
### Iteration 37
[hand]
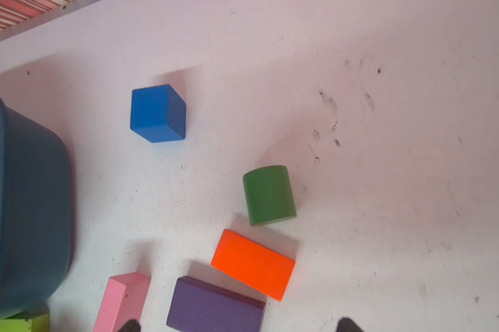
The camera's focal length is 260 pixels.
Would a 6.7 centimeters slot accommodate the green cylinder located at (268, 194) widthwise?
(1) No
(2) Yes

2


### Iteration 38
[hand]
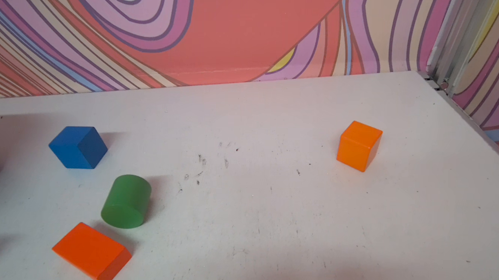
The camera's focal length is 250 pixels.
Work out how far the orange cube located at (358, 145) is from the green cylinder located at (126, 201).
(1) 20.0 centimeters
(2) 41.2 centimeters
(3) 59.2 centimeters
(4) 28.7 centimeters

1

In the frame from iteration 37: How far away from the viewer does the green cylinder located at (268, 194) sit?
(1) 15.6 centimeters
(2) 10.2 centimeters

1

